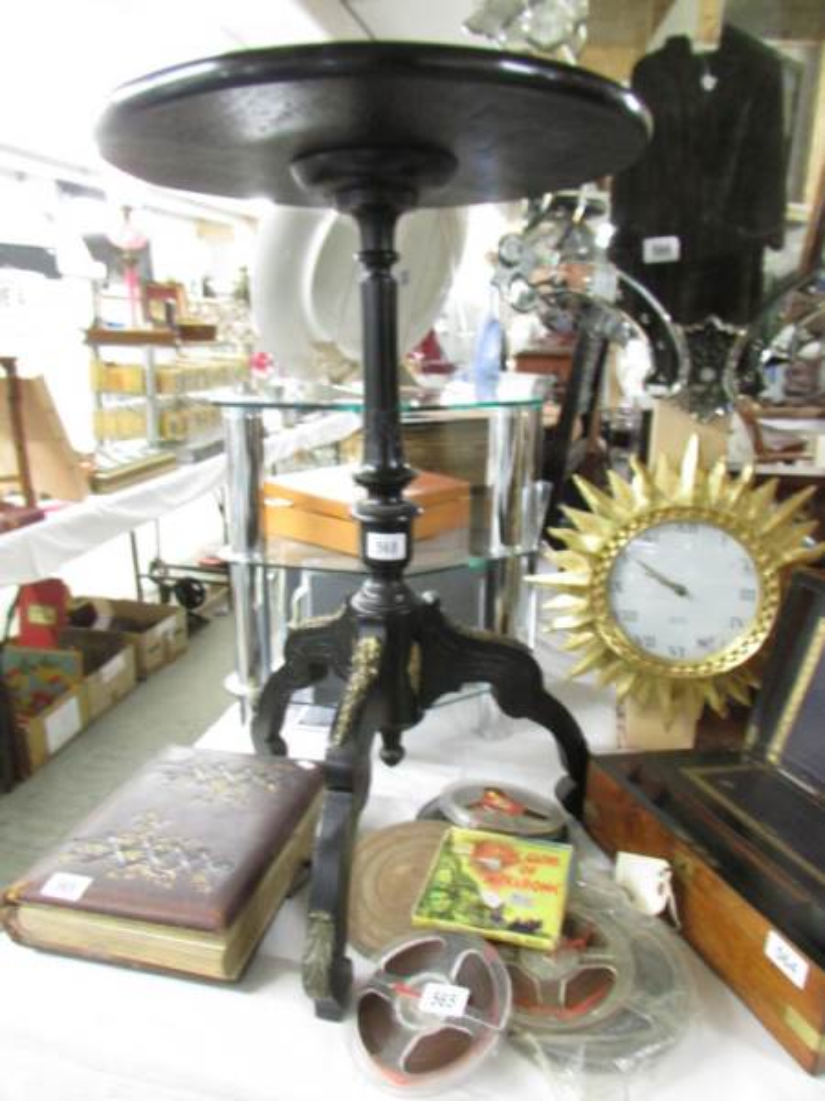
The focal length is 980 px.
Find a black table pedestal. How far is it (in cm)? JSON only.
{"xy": [376, 175], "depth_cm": 81.0}
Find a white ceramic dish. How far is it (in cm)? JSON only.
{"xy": [332, 279], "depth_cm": 132.0}
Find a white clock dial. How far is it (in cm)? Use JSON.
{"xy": [682, 591], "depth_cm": 100.1}
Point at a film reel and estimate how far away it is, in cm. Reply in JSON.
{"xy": [602, 991], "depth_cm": 77.3}
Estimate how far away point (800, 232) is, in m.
1.165
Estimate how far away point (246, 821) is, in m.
0.873
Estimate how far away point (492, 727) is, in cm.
122.1
